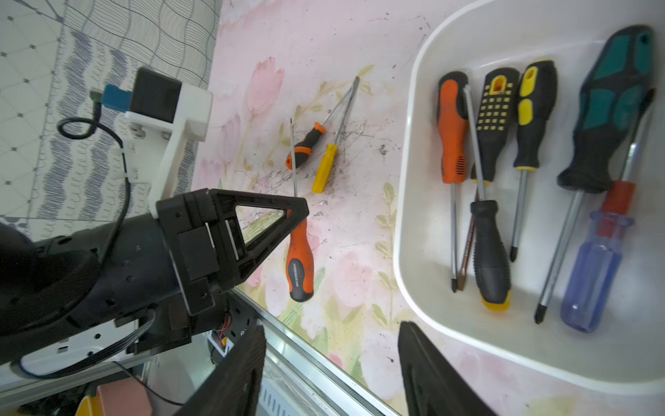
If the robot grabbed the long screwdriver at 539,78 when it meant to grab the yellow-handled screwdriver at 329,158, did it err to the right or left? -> right
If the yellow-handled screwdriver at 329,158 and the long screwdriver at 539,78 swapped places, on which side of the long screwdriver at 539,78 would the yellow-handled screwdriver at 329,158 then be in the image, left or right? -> right
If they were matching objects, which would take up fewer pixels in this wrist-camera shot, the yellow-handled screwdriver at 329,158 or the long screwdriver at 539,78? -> the yellow-handled screwdriver
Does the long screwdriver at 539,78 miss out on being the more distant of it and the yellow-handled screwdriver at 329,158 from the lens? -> yes
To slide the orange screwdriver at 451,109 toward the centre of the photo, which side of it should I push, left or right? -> right
